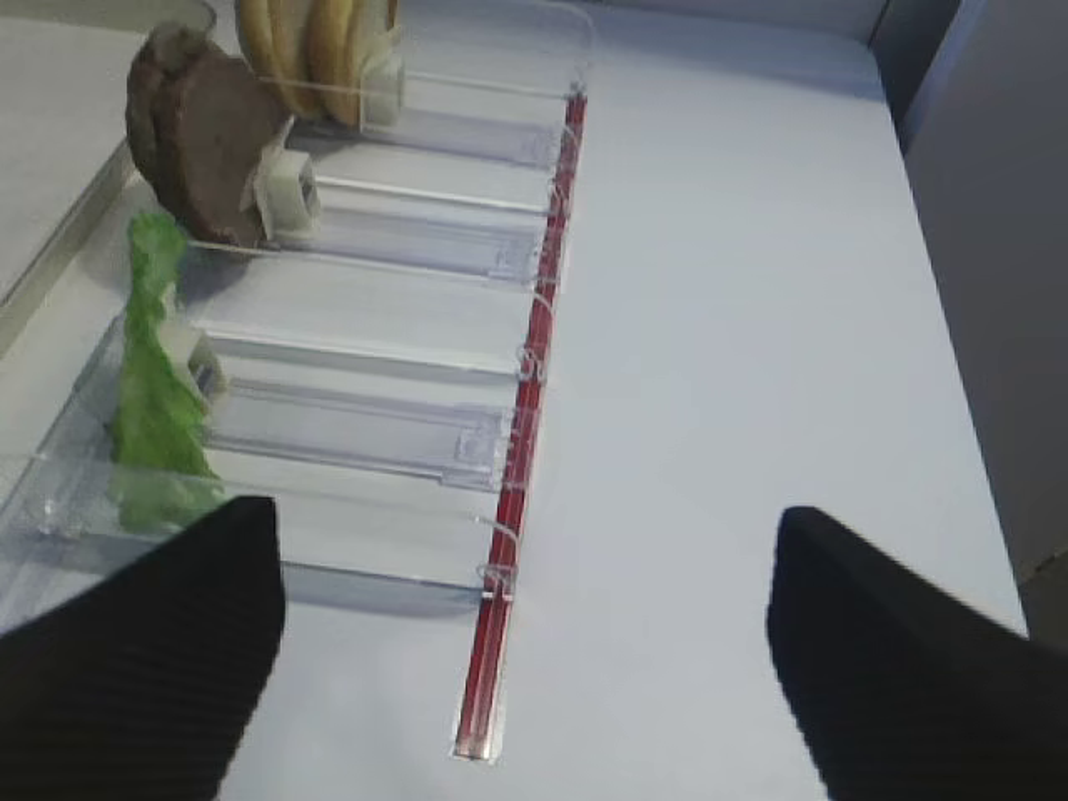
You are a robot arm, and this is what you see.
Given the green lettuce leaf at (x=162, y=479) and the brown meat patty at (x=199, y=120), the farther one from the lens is the brown meat patty.
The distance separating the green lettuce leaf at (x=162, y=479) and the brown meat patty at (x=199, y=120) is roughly 15.1 cm.
